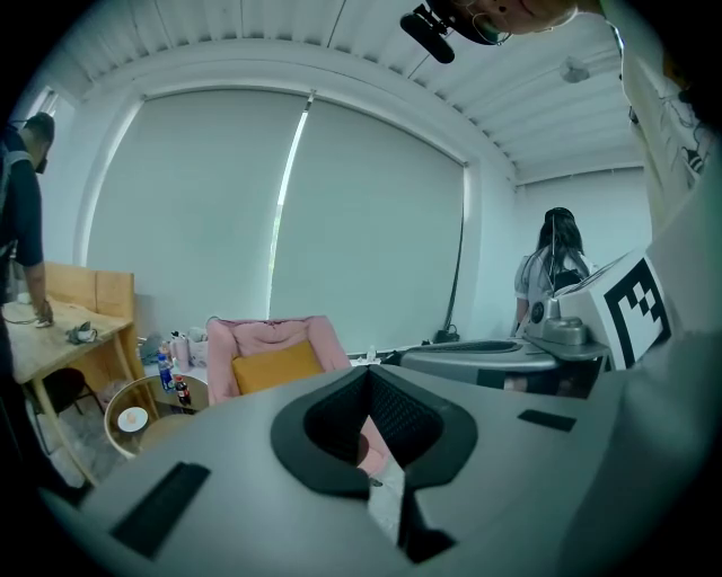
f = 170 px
<question>please estimate depth for the surface at (x=318, y=149)
Measure in millimetres. Answer in JSON.</question>
<answer>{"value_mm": 1044}</answer>
<question>Give the pixel coordinates of the armchair. Answer in JSON.</question>
<answer>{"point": [272, 337]}</answer>
